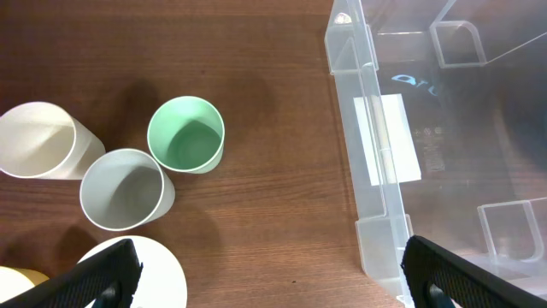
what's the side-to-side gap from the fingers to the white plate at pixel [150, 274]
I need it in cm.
14.0 to the left
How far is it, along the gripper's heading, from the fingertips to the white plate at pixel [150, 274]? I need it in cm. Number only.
15.0
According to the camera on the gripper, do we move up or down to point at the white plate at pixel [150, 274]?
down
